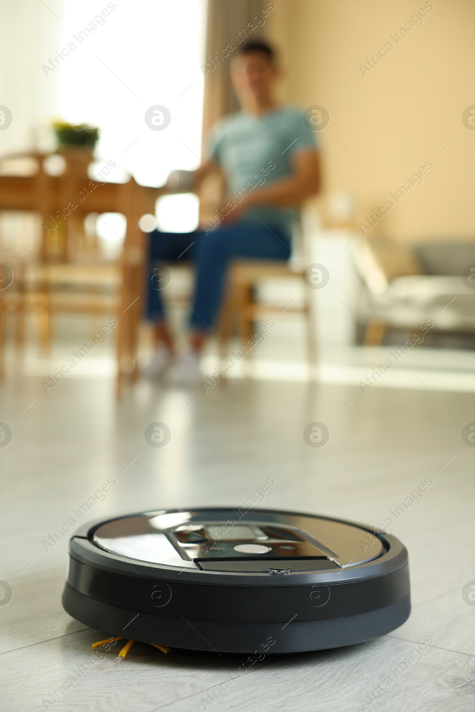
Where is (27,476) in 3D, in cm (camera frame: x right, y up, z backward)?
(-36, -21, -129)

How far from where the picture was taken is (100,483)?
4.10 feet

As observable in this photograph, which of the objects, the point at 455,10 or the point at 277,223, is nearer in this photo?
the point at 277,223

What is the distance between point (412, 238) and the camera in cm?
613

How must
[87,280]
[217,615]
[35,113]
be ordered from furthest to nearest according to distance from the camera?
[35,113], [87,280], [217,615]

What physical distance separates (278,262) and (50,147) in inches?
42.1

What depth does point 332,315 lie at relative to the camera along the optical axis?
18.6ft

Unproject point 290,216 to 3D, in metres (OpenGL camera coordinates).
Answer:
(0.22, 0.57, -3.08)

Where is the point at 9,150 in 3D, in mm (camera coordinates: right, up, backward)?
(-1494, 1351, -4930)

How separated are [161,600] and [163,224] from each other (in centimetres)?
555

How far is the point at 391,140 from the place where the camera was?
244 inches

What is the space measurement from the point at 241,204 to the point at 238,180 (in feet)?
0.98

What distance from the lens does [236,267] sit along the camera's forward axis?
296 cm

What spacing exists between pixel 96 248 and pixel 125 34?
6.05 ft

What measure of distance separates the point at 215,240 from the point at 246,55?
0.85 meters

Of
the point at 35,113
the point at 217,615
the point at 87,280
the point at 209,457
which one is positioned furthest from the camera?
the point at 35,113

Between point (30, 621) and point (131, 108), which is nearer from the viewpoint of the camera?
point (30, 621)

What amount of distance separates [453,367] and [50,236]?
2344mm

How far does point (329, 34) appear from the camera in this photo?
654 cm

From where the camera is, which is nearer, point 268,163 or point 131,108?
point 268,163

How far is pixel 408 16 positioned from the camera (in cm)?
612

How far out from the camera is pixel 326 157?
6.54 metres

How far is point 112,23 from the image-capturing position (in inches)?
207
